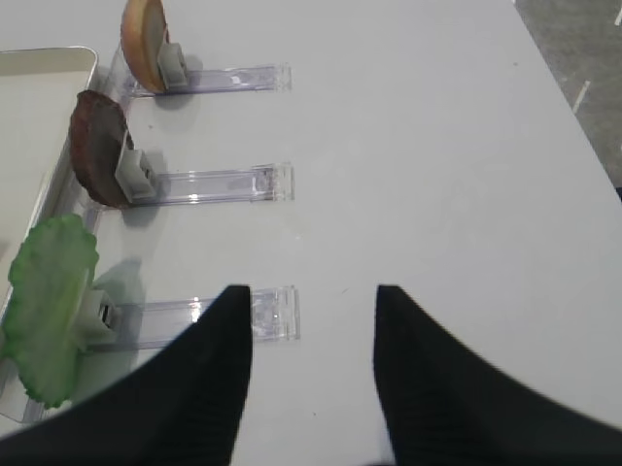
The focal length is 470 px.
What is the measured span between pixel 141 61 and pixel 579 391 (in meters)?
0.433

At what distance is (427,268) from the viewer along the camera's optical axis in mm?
363

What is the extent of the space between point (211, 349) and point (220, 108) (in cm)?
42.6

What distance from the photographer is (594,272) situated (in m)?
0.357

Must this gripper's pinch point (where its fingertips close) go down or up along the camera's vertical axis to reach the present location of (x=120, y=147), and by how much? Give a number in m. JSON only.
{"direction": "up", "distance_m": 0.083}

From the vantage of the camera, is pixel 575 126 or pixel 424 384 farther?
pixel 575 126

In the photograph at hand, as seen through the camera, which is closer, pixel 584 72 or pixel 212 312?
pixel 212 312

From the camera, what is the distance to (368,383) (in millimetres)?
313

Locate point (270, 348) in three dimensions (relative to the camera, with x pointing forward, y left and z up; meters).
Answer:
(0.330, 0.030, -0.091)

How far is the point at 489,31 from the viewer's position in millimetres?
544

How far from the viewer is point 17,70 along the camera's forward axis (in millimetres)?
524

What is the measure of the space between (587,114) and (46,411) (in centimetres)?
166.0

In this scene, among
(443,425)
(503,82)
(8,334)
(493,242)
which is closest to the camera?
(443,425)

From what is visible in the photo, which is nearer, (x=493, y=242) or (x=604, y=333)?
(x=604, y=333)

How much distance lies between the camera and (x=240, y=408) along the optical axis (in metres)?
0.109

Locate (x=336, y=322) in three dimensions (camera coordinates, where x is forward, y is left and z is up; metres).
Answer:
(0.340, -0.016, -0.075)

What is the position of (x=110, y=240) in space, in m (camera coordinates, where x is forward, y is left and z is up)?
(0.390, 0.167, -0.019)

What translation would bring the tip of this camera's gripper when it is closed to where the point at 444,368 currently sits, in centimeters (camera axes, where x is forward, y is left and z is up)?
(-4.3, -2.2, 0.0)

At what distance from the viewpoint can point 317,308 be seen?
34.7 cm

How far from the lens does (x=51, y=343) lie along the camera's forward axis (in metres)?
0.276

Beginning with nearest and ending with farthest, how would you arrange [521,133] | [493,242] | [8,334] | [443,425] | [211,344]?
[443,425], [211,344], [8,334], [493,242], [521,133]

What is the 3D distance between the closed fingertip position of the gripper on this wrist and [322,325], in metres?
0.222

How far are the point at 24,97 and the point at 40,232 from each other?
1.002 feet

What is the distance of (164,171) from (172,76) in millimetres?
114

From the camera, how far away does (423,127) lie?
0.454m

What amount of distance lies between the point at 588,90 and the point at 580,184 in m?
1.421

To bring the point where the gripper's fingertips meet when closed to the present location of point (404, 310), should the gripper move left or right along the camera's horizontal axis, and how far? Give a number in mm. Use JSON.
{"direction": "right", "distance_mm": 20}
